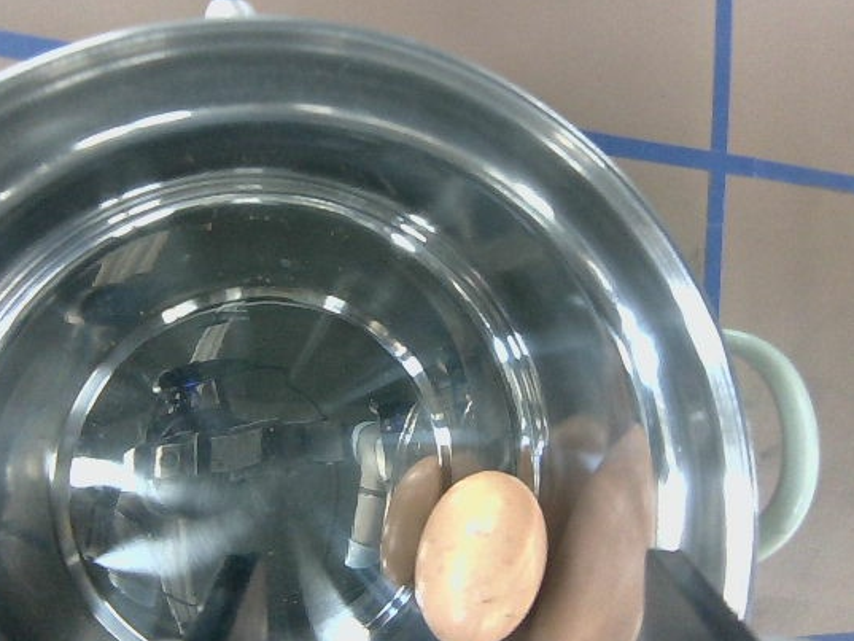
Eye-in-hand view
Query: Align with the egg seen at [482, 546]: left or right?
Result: right
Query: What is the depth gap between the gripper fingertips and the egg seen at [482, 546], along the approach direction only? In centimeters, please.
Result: approx. 7.9 centimeters
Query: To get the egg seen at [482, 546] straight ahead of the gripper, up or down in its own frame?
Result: down
